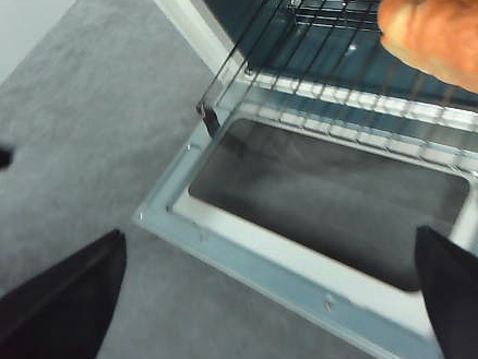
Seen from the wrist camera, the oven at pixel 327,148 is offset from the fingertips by 53 mm to the right.
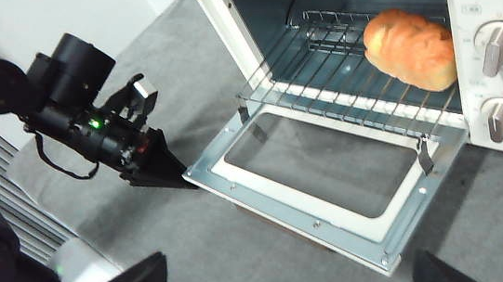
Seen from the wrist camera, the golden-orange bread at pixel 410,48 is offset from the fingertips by 109 mm to the right.
